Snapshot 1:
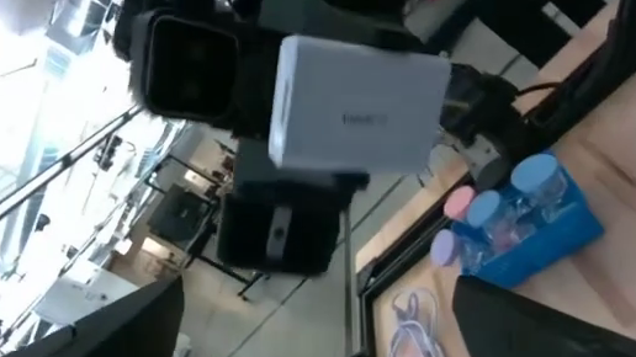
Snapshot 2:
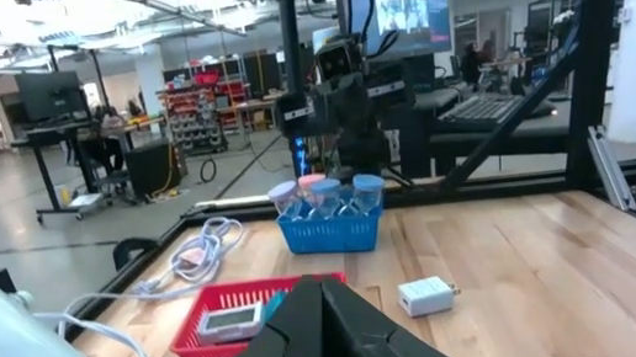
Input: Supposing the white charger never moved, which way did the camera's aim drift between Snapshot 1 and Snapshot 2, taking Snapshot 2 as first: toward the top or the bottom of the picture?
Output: The bottom.
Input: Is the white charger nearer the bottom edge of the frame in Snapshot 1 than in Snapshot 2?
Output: No.
